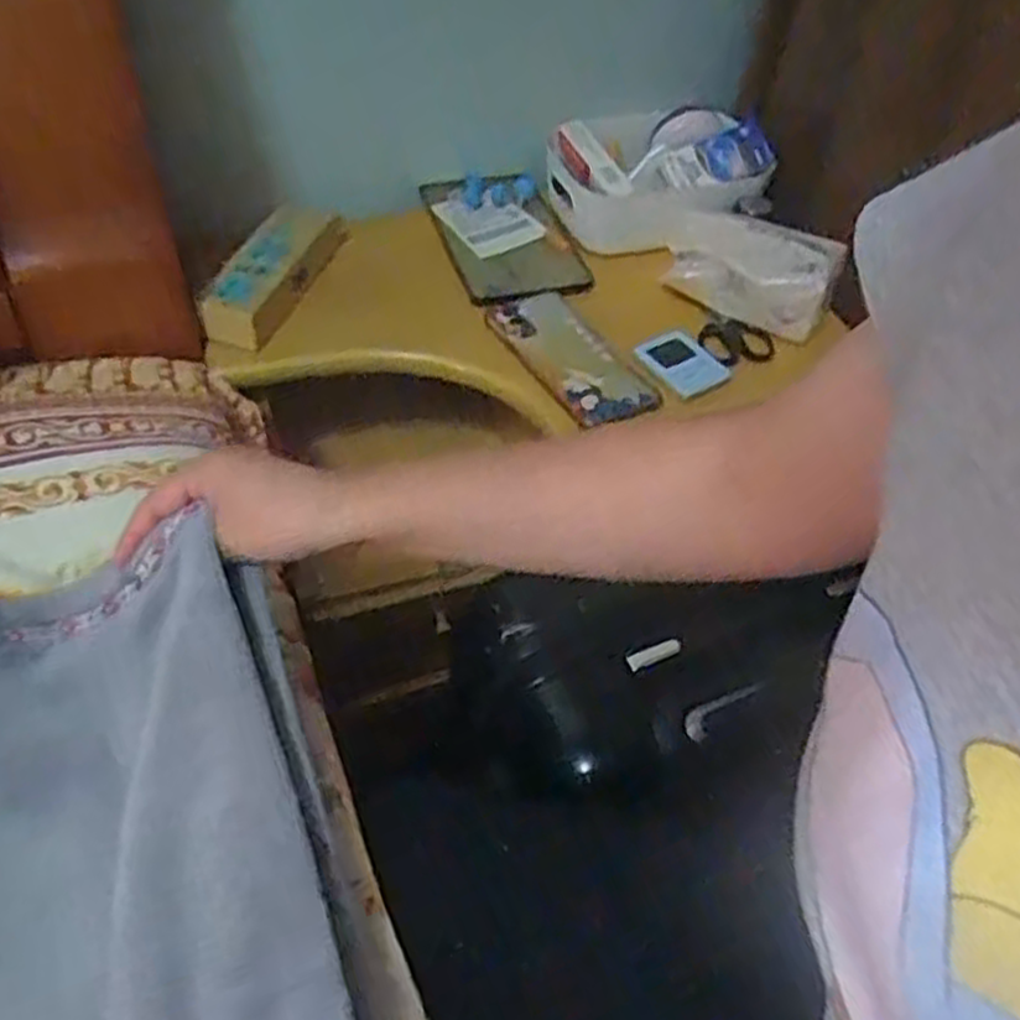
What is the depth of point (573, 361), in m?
0.771
